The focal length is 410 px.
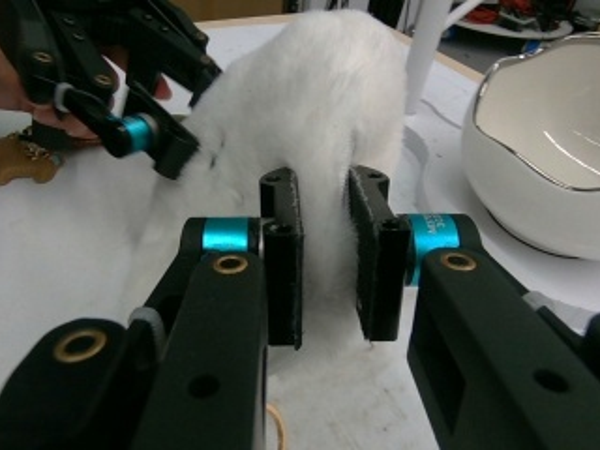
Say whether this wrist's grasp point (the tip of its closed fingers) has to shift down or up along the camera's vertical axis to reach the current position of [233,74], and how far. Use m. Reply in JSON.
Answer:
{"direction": "up", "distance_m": 0.065}

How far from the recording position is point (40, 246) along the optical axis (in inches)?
8.71

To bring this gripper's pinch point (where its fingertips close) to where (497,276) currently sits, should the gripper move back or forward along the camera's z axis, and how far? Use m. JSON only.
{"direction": "back", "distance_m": 0.042}

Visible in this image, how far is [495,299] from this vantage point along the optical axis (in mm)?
64

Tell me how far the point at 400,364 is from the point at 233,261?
14.2 centimetres

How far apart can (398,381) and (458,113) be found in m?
0.29

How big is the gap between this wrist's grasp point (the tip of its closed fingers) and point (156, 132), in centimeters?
9.6

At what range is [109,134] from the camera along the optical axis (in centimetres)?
16.2

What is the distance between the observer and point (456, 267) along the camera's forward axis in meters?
0.07

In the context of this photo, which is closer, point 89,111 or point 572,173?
point 89,111

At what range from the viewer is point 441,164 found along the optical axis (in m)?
0.29

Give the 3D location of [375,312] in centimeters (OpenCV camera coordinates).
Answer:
(1.7, 2.0, 9.2)

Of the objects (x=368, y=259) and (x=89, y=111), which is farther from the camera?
(x=89, y=111)

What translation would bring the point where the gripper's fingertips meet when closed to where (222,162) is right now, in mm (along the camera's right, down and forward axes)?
(-36, -31, 46)

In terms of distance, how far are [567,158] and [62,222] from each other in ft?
1.01

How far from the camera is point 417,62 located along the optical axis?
32.0 cm

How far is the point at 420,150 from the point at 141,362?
0.29m

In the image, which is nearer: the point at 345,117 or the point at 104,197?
the point at 345,117

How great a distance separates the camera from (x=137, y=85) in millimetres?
169

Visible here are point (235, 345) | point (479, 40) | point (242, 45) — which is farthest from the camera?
point (479, 40)

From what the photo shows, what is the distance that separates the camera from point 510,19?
8.254 feet

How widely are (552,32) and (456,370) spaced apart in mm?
3065

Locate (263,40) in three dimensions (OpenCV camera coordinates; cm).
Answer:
(-4.4, -22.2, 48.8)

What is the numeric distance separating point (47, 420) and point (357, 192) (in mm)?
76

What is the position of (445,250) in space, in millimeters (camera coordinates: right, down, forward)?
(28, 5, 78)

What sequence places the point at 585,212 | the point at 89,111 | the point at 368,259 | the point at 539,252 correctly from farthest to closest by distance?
the point at 539,252 → the point at 585,212 → the point at 89,111 → the point at 368,259

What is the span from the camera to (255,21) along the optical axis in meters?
0.54
